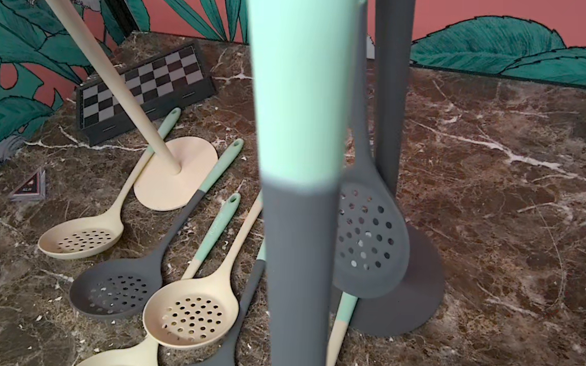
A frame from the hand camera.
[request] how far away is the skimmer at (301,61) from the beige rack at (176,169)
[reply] 0.531 m.
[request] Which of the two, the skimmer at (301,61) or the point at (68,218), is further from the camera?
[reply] The point at (68,218).
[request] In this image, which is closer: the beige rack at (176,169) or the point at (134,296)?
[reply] The point at (134,296).
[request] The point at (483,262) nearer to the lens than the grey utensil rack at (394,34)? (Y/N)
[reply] N.
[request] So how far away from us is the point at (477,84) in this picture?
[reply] 0.556 m.
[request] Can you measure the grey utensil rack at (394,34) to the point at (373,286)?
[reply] 0.175 m.
